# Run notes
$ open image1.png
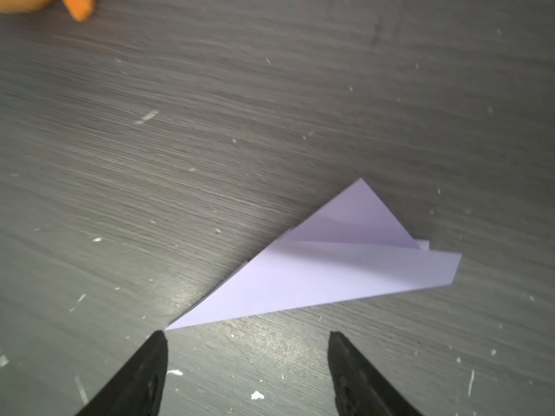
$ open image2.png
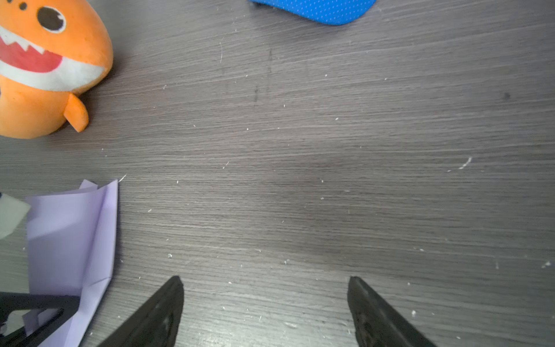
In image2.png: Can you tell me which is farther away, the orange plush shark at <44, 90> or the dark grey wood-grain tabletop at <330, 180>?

the orange plush shark

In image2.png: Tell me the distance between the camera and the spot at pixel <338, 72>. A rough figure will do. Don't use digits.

one hundred ninety-three millimetres

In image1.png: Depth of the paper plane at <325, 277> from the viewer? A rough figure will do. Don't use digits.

one hundred seventy-five millimetres

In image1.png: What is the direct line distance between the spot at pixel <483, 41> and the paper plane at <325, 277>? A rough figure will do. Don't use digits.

one hundred eighty millimetres

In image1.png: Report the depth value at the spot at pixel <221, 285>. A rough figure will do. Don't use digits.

one hundred ninety-one millimetres

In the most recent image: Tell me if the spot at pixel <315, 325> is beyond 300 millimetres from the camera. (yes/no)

no

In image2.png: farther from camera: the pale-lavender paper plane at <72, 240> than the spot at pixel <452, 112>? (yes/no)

yes

